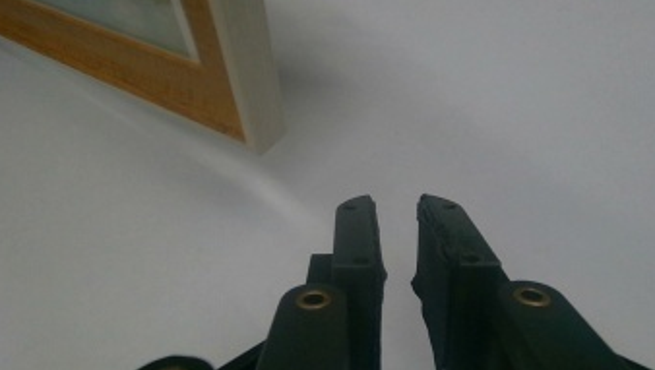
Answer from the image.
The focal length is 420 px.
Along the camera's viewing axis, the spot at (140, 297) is 175 millimeters out.
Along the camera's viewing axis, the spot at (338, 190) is 202 millimeters out.
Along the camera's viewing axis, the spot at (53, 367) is 160 millimeters out.
